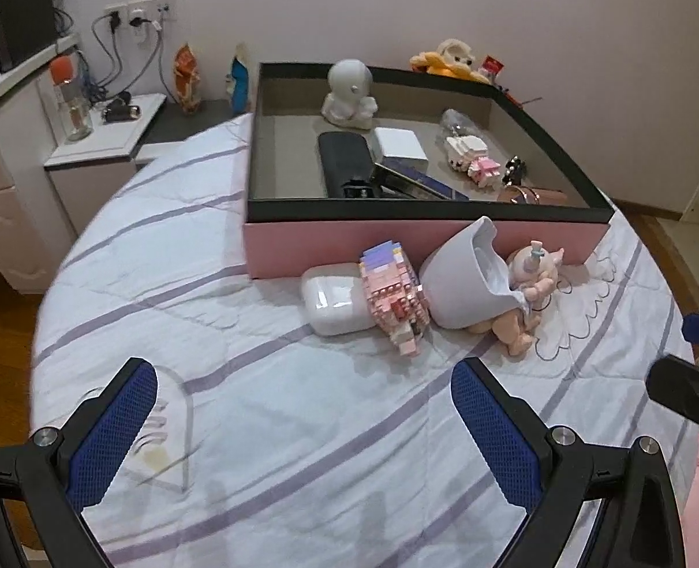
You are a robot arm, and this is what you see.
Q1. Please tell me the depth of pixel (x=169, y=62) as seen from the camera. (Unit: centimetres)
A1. 87.6 centimetres.

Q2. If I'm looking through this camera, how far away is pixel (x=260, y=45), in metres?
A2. 0.906 metres.

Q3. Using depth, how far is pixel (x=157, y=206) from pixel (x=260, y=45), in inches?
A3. 38.0 inches.

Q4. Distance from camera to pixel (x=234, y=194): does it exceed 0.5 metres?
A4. No.

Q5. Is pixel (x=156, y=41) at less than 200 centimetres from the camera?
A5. Yes.

